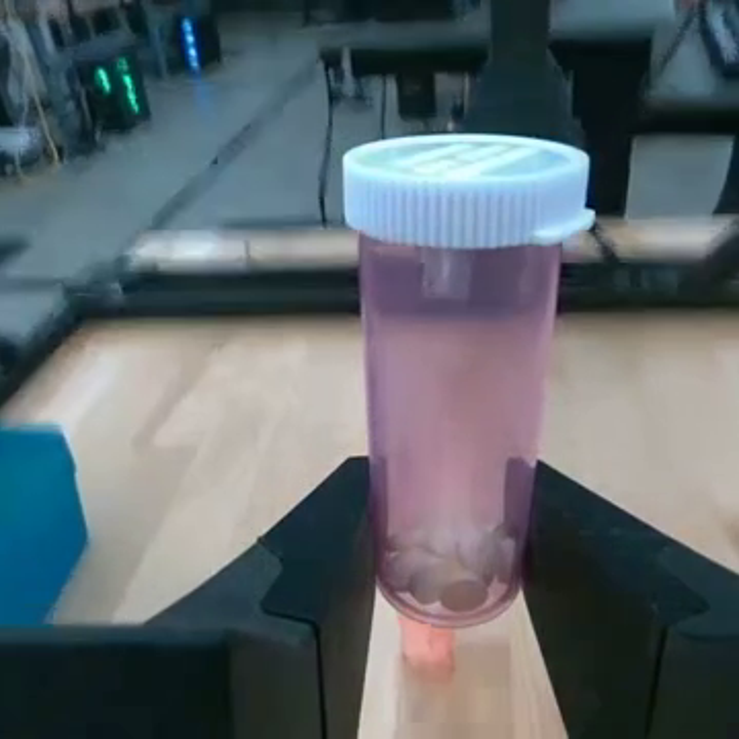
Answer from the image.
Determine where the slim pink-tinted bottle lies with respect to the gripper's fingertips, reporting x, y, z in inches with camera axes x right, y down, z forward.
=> (-0.1, -1.4, -1.8)
